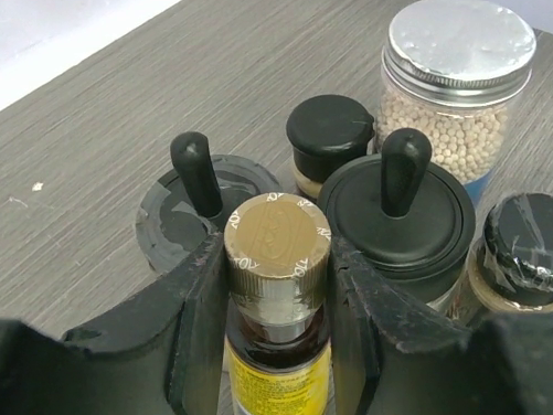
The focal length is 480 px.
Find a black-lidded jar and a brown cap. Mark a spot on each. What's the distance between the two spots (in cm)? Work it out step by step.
Black-lidded jar: pixel (396, 205), depth: about 17.5 cm
Brown cap: pixel (276, 236), depth: about 12.2 cm
Difference across the image: about 4.4 cm
Depth difference = 17.5 - 12.2 = 5.3 cm
Straight-line distance = sqrt(difference across the image^2 + depth difference^2) = sqrt(4.4^2 + 5.3^2) = 6.9 cm
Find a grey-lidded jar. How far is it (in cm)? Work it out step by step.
Pixel: (458, 51)
Opposite edges: (382, 63), (507, 112)
Size in the image = sqrt((507 - 382)^2 + (112 - 63)^2) = 134 px
Real size: about 5.3 cm
Distance from the camera = focal length * real size / size in the image = 480 * 5.3 / 134 = 19.0 cm
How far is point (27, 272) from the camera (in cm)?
30.9
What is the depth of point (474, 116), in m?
0.185
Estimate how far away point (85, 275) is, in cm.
30.5
